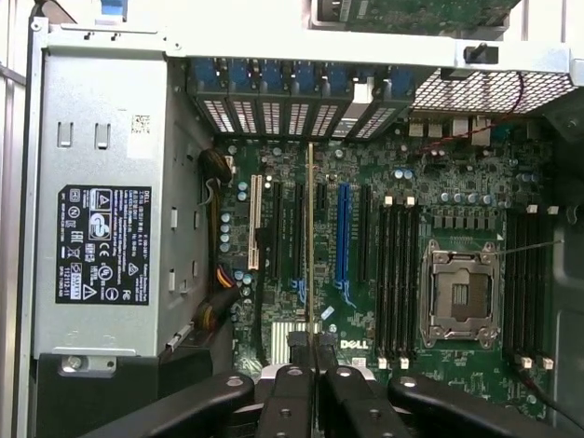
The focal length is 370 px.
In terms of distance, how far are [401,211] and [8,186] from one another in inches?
14.96

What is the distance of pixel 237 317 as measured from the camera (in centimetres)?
34.3

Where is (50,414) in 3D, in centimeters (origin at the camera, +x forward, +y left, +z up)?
(19.4, 13.0, -10.6)

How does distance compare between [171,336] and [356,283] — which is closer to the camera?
[171,336]

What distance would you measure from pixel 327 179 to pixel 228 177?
102 mm

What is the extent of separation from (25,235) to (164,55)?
12.2cm

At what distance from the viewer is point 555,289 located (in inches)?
13.85

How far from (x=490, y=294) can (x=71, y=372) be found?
1.140 feet

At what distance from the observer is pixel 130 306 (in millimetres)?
198

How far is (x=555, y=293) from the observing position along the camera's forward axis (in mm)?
351

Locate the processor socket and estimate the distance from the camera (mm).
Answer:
(462, 296), 350 mm

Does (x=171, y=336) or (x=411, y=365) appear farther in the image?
(x=411, y=365)

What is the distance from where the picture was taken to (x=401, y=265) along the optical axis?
1.139 ft

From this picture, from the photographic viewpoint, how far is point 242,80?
23.3 centimetres

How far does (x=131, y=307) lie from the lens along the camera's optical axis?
0.648 ft

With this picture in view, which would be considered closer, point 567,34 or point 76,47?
point 76,47

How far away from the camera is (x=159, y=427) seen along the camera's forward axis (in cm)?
7.6

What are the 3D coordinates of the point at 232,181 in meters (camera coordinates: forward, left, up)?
(0.347, 0.056, 0.036)
